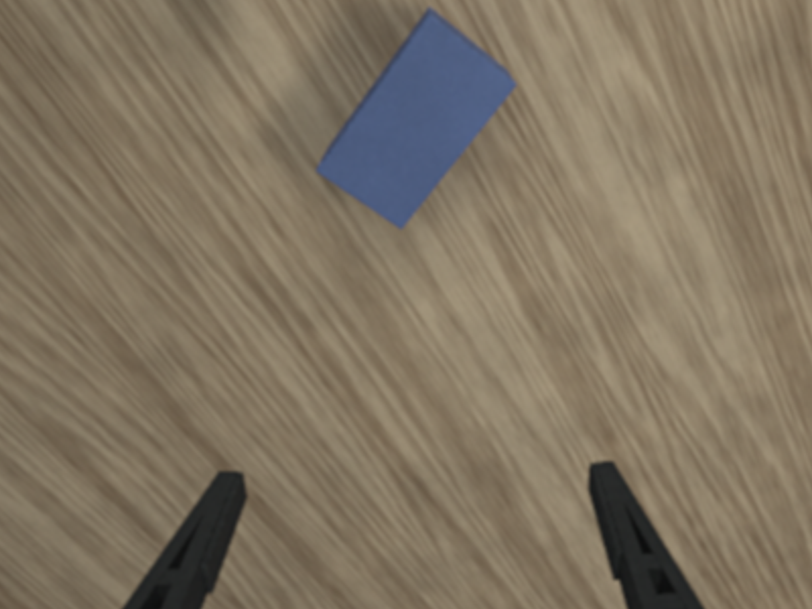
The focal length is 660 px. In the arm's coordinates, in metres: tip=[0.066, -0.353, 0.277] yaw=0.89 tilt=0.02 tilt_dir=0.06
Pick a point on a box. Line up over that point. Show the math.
Box: pixel (417, 120)
Where the gripper would land: (426, 130)
Error right in the picture ~ -0.004 m
Error up in the picture ~ 0.005 m
Picture right, in the arm's axes = (cos(yaw), sin(yaw)) = (cos(0.89), sin(0.89)) = (0.629, 0.777)
Picture up, in the arm's axes = (-sin(yaw), cos(yaw)) = (-0.777, 0.629)
Move = error right * picture right + error up * picture up = -0.004 * (0.629, 0.777) + 0.005 * (-0.777, 0.629) = (-0.006, 0.000) m
Target = tip + move = (0.066, -0.353) + (-0.006, 0.000) = (0.060, -0.353) m
Length of the move = sqrt((-0.006)**2 + 0.000**2) = 0.006 m
Already lined up (within 0.02 m)? 0.006 < 0.02, so yes
